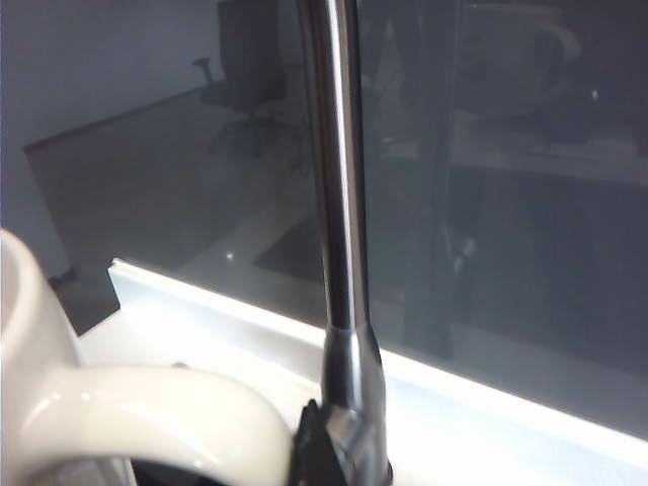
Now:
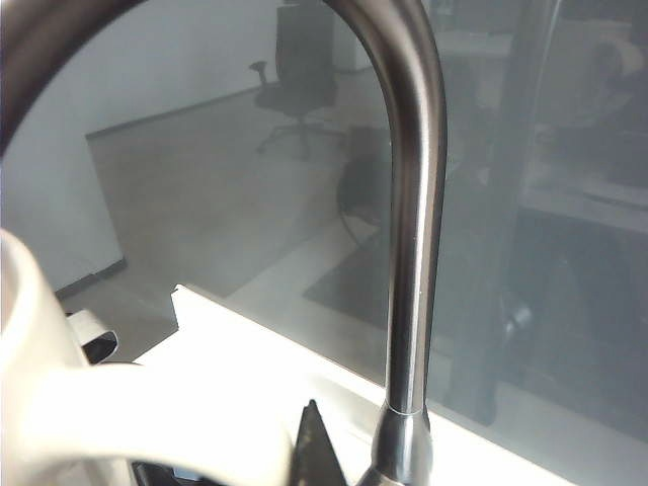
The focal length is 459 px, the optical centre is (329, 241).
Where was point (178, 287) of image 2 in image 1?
[116, 260]
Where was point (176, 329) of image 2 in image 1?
[117, 307]
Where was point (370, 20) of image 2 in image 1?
out of view
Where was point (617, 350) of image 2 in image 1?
[554, 246]
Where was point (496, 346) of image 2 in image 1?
[439, 266]
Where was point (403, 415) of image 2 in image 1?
[347, 332]
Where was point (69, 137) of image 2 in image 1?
out of view
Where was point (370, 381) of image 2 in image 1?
[320, 328]
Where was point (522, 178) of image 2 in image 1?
[448, 75]
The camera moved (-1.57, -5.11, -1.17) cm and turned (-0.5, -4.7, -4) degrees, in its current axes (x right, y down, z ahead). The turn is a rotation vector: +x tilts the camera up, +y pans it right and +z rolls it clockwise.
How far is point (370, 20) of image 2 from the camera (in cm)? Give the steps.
Same point in image 1: out of view, so can't triangulate
Estimated depth ≈ 15.0 cm
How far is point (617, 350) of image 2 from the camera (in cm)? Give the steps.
Same point in image 1: (554, 246)
Lens distortion: small
Corrected for the turn = (554, 246) rotated by (0.5, 4.7, 4) degrees = (602, 260)
Shift in y = 260 - 350 = -90 px
Pixels from centre = 260 - 241 = 19 px
Depth = (focal length × move down - pixels from centre × move ahead) / shift = (459 × (-5.11) - 19 × (-1.17)) / (-90) = (-2345.49 - (-22.23)) / (-90) = -2323.26 / (-90) = 25.8 cm
